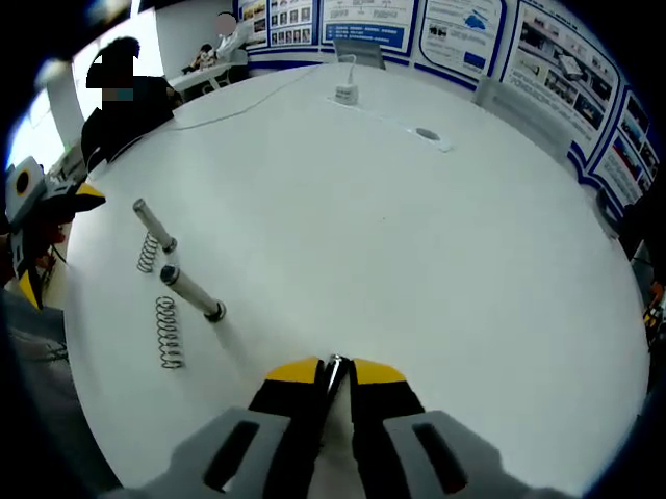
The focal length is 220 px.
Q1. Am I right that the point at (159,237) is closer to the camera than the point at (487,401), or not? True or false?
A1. false

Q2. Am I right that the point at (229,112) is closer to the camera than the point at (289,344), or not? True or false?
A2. false

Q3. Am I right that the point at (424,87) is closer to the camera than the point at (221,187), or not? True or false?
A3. false

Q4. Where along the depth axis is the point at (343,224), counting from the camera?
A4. 7 inches

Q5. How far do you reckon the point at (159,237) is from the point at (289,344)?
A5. 6 inches

